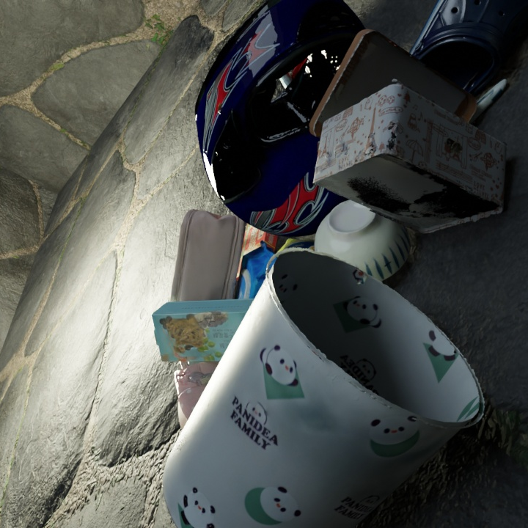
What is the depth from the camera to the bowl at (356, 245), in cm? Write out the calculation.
Edges: (322, 219), (407, 259)
True size across the view ≈ 11.3 cm
Apparent size = √((407 − 322)² + (259 − 219)²) = 94 px
Focal length ≈ 670 px
Distance = focal length × true size / apparent size = 670 × 11.3 / 94 = 80.5 cm
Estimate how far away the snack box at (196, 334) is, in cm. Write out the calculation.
Edges: (152, 316), (246, 312)
True size across the view ≈ 13.1 cm
Apparent size = √((246 − 152)² + (316 − 312)²) = 94 px
Distance = focal length × true size / apparent size = 670 × 13.1 / 94 = 93.4 cm
